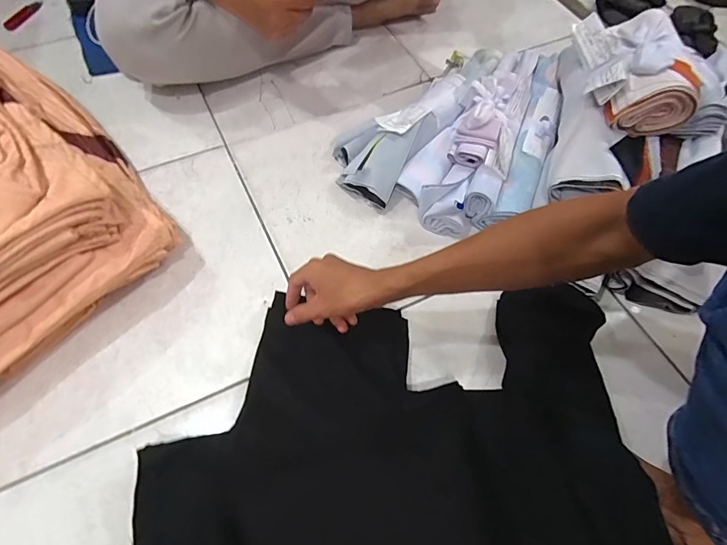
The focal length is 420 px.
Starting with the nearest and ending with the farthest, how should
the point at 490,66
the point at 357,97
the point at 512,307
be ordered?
1. the point at 512,307
2. the point at 490,66
3. the point at 357,97

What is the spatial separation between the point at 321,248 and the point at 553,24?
837 mm

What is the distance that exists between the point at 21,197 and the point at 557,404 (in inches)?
24.94

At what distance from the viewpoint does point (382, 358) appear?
527 mm

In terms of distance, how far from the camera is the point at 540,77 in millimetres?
743

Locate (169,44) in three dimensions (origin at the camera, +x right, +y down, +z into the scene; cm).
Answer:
(-31.0, -36.5, 70.5)

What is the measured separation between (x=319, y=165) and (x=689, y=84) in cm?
51.8

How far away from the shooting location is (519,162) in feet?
2.055

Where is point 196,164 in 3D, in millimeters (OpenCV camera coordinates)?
(-272, -175, 706)

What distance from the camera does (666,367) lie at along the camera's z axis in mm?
524

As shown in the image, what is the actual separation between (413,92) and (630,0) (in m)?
0.765

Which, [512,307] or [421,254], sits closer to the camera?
[512,307]

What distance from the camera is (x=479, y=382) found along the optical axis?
51.3cm

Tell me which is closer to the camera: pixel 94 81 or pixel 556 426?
pixel 556 426

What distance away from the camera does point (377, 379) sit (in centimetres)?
51.3

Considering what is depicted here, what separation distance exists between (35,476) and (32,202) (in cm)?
30.1

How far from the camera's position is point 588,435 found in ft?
1.485

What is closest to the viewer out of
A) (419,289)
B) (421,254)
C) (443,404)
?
(419,289)

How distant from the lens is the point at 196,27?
713 mm

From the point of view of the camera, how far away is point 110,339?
0.551 meters

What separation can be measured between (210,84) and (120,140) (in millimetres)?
193

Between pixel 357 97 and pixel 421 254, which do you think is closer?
pixel 421 254

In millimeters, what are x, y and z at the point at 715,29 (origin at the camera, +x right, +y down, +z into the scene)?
(849, -581, 1005)
